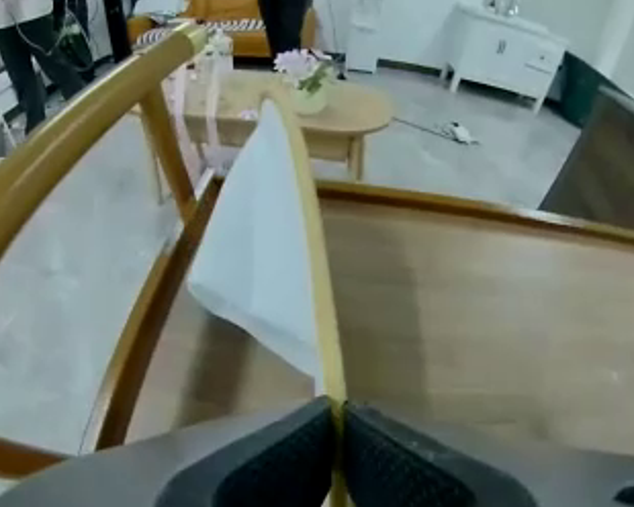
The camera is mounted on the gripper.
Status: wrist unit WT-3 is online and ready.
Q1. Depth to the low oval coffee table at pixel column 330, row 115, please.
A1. It's roughly 3.0 ft from the lens.

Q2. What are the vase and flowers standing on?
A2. They are standing on a low, light wood table with rounded ends.

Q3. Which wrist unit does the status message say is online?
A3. The status message says wrist unit WT-3 is online.

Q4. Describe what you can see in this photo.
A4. A dark gripper holds a thin white item with a pale wood-colored edge above a wooden surface. Behind it are a curved wooden rail, a low table with flowers, a sofa and white furniture. Parts of people in dark trousers show at the top of the view.

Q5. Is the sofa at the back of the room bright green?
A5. No, it's orange.

